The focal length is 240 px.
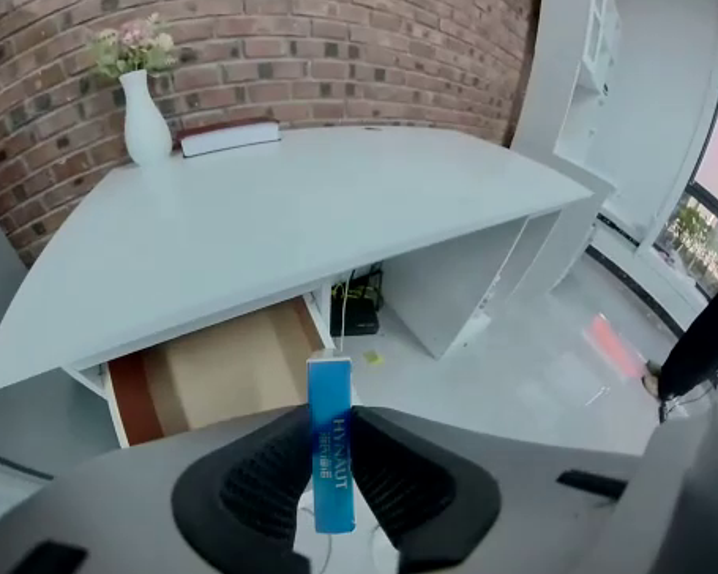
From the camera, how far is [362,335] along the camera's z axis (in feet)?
3.794

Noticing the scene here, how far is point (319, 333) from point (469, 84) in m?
1.406

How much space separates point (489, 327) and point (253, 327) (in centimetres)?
127.1

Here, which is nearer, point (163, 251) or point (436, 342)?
point (163, 251)

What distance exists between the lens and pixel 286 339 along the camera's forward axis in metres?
0.414

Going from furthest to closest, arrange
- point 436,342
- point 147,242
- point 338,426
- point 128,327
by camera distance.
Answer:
point 436,342 → point 147,242 → point 128,327 → point 338,426

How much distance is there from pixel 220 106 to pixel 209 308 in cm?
69.3

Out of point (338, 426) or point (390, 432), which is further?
point (338, 426)

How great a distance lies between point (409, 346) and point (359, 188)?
3.039ft

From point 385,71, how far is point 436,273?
0.797 m

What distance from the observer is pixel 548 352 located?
3.837 feet

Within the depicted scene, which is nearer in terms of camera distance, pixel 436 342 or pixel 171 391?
pixel 171 391

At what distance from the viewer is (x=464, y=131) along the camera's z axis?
114.9 centimetres

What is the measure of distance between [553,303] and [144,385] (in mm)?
2095

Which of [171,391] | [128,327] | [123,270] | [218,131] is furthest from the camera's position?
[218,131]

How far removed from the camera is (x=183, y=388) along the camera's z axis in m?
0.323

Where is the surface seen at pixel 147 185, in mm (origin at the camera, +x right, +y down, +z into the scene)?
(-389, -196, 333)

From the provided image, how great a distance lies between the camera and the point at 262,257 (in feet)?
0.716

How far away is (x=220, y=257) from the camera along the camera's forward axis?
212 millimetres

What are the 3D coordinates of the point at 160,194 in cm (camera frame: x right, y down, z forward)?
(-32.0, -15.5, 30.3)

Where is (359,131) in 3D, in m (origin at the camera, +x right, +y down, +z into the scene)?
(0.007, -0.503, 0.703)

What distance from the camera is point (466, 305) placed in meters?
0.842

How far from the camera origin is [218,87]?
490 mm
